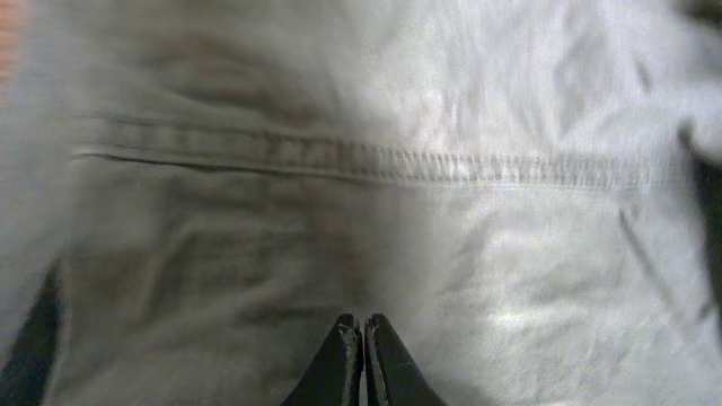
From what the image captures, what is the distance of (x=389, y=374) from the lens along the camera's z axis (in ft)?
0.203

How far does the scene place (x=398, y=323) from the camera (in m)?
0.143

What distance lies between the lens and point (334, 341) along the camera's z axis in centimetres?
7.5

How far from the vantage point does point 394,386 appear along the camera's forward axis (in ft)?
0.191

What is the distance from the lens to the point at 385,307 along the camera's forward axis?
0.142m
